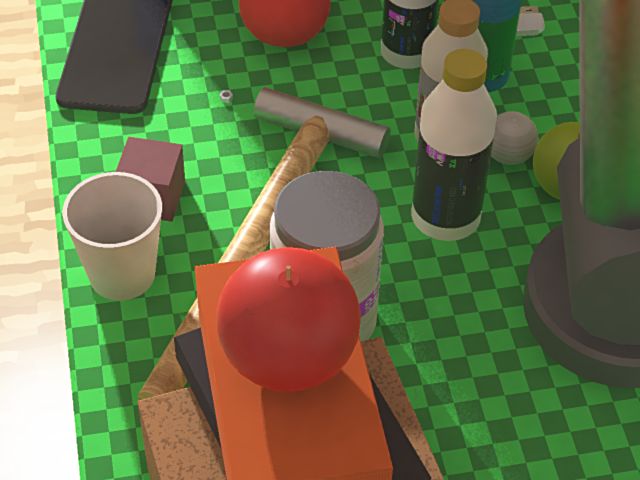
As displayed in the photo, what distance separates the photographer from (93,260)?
1031 millimetres

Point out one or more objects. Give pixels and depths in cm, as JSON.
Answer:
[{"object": "bottle", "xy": [454, 150], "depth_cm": 103.7}, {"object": "hammer", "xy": [293, 164], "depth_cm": 113.0}]

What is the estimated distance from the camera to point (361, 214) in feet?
3.169

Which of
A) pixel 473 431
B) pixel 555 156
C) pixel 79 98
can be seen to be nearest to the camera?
pixel 473 431

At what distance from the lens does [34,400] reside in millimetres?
2093

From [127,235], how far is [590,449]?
37.6cm

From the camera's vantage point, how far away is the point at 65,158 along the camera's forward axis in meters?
1.164

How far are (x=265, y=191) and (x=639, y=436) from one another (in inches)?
13.18

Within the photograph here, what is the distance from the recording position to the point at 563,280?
3.444 feet

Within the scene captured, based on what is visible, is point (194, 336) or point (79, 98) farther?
point (79, 98)

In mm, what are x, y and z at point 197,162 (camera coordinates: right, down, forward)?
(-99, -62, 1164)

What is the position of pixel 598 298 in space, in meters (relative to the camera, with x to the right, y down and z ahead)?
(0.187, 0.039, 0.968)

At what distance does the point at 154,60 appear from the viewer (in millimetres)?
1226

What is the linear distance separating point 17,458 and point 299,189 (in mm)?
1181

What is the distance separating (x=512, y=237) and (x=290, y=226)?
0.767ft

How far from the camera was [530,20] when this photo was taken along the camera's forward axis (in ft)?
4.138

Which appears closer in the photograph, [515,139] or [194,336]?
[194,336]

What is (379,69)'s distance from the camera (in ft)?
4.049
